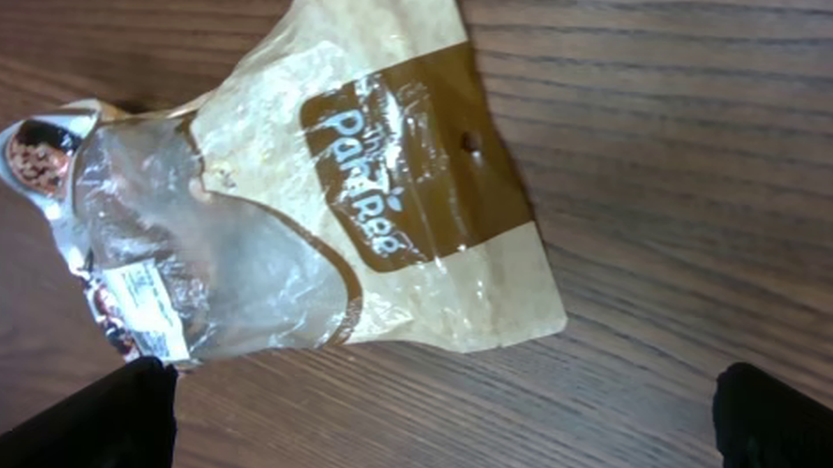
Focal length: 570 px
The white barcode label lies to the gripper's left.
Ignoring sideways offset, the white barcode label is ahead of the fingertips along the tool axis by 14 cm.
